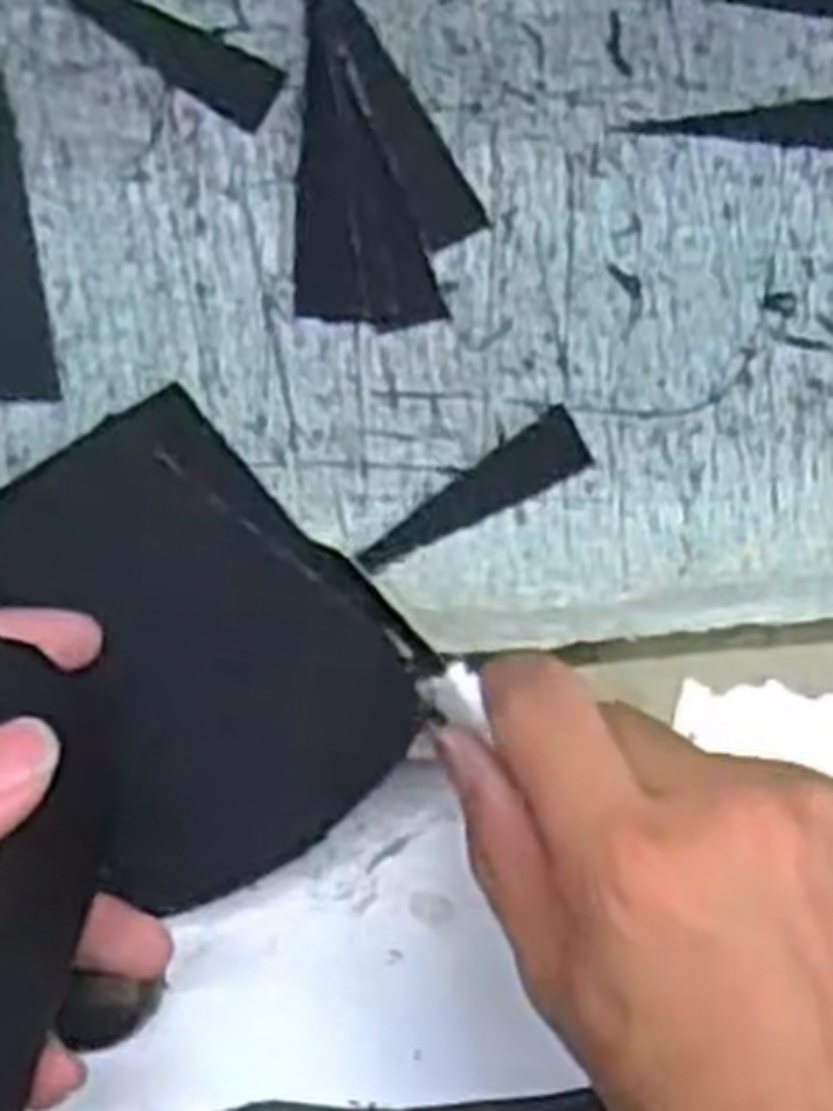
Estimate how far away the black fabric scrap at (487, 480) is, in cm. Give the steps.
Endpoints: (370, 573), (576, 425)
Real size ≈ 5.9 cm
Size in the image = sqrt((576 - 370)^2 + (573 - 425)^2) = 254 px
Focal length ≈ 1600 px
Depth = focal length * real size / size in the image = 1600 * 5.9 / 254 = 37.2 cm
